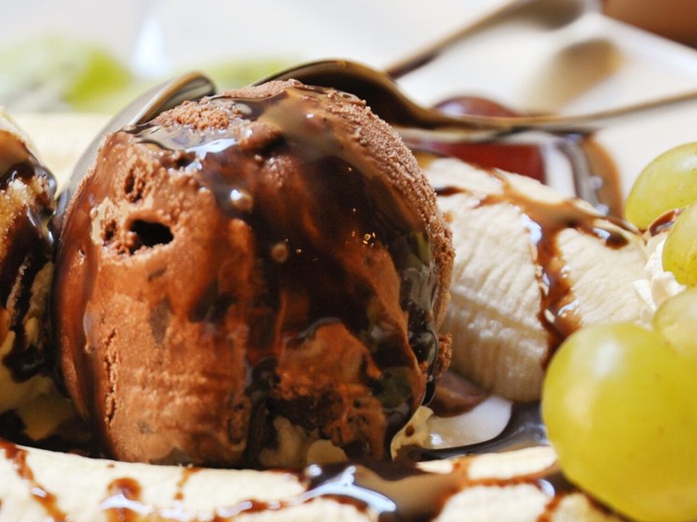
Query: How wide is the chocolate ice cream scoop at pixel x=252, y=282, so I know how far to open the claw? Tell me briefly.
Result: 5.5 cm wide.
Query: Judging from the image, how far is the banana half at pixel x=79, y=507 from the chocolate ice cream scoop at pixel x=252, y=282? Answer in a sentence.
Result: I get 3.9 cm.
